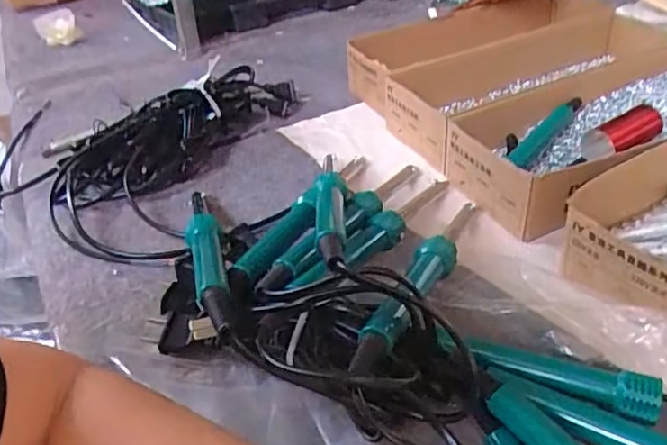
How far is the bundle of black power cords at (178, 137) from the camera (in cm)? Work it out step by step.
Opposite edges: (71, 193), (293, 83)
Physical span across the view: about 22.9 cm
Span in the image = sqrt((293 - 71)^2 + (193 - 83)^2) = 248 px
Focal length: about 610 px
Distance from the camera = focal length * physical span / span in the image = 610 * 22.9 / 248 = 56.3 cm
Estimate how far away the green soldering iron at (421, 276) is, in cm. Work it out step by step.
Opposite edges: (472, 203), (356, 375)
Physical span across the view: about 12.4 cm
Span in the image = sqrt((472 - 356)^2 + (375 - 203)^2) = 207 px
Distance from the camera = focal length * physical span / span in the image = 610 * 12.4 / 207 = 36.5 cm
